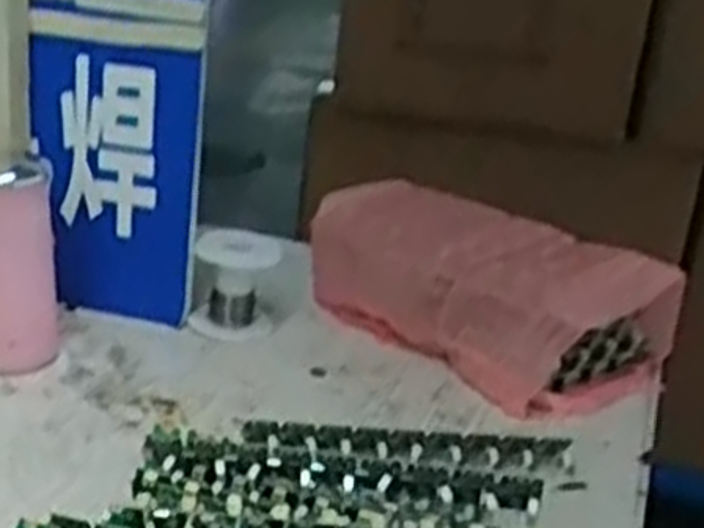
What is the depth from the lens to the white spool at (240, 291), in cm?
87.1
